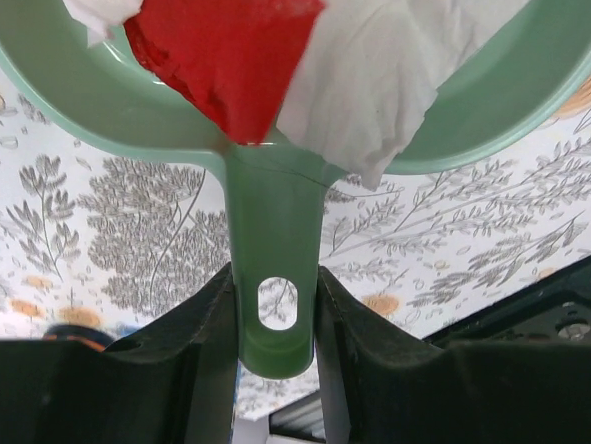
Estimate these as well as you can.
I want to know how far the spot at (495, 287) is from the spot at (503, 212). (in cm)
7.3 cm.
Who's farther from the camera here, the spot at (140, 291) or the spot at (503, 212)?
The spot at (140, 291).
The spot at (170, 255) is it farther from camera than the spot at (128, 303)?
No.
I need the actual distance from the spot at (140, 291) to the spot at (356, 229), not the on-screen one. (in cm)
15.2 cm.
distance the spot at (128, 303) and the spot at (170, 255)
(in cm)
7.2 cm.
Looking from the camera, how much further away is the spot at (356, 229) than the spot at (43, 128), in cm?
4.7 cm.
